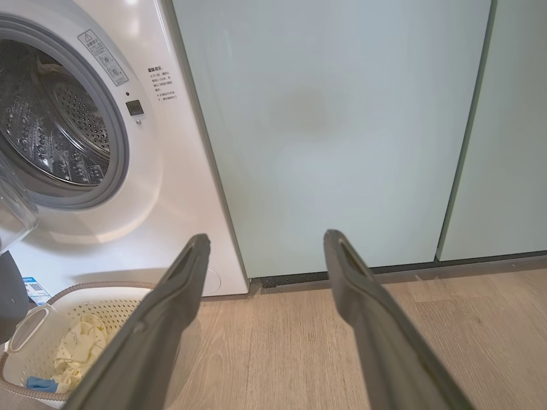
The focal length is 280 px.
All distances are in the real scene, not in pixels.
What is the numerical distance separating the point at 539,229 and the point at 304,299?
1.691 ft

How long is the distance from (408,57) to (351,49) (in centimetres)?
8.3

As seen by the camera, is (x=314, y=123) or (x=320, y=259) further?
(x=320, y=259)

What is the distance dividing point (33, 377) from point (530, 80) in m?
1.000

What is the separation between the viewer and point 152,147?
1.586ft

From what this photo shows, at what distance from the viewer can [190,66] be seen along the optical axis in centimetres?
39.7

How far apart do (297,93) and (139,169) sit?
0.313 metres

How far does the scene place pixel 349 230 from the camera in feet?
1.865

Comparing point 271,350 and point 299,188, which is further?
point 271,350

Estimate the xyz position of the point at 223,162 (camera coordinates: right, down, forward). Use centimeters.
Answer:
(-8.7, -7.2, 48.2)

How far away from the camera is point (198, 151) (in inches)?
18.53

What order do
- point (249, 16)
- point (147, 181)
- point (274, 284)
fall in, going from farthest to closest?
1. point (274, 284)
2. point (147, 181)
3. point (249, 16)

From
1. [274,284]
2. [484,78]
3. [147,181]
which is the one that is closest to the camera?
[484,78]

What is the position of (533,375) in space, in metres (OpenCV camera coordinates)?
(0.456, 0.300, 0.473)

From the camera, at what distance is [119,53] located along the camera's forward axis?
0.395 metres

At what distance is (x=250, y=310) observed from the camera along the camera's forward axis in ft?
2.213

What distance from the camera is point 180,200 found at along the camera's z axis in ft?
1.733

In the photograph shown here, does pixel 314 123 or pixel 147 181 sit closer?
pixel 314 123

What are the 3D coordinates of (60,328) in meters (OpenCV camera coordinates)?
(-0.464, 0.270, 0.587)

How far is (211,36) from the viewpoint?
1.233ft

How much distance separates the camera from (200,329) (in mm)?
651

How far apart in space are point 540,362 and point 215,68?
29.46 inches

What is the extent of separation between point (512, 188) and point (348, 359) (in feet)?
1.458
